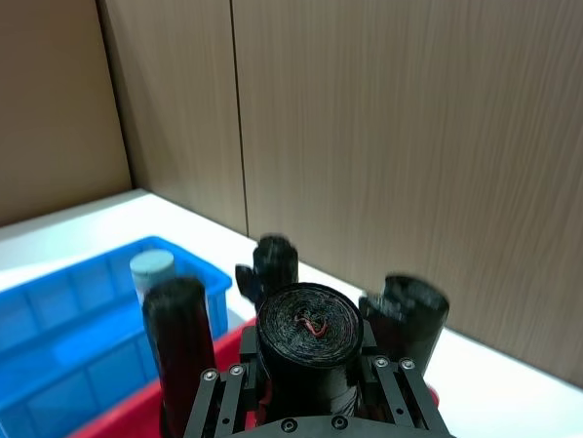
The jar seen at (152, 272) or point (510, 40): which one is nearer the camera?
point (510, 40)
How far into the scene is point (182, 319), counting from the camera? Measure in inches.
around 9.8 in
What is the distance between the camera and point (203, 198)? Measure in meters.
around 0.744 m
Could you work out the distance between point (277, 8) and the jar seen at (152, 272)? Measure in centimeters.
around 35.9 cm
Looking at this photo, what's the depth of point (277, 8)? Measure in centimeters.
around 48.3 cm
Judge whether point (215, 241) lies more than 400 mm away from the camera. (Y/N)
Y
